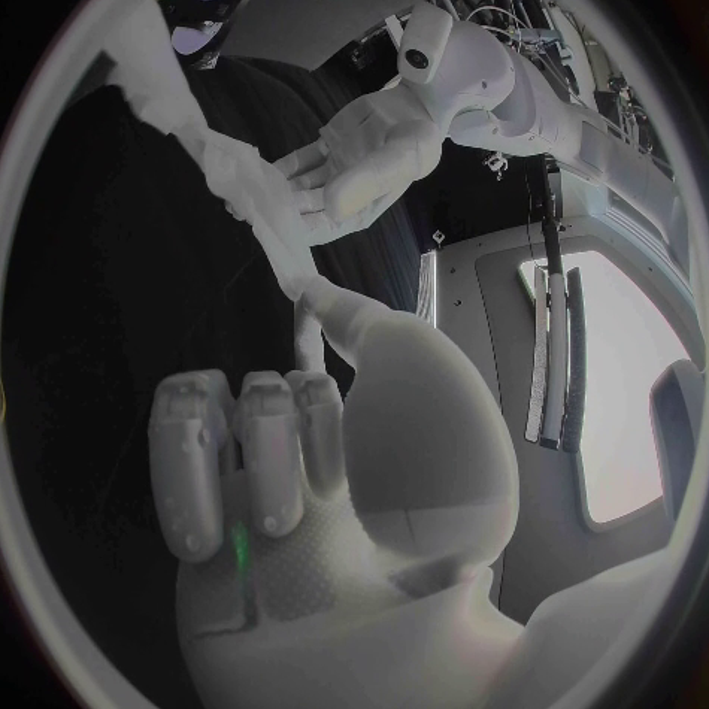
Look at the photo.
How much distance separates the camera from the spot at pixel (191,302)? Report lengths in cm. ~37.1 centimetres
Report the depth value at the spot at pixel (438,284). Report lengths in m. ~2.304 metres
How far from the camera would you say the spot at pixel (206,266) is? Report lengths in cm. ~40.2 centimetres
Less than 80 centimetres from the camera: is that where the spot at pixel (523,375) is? no
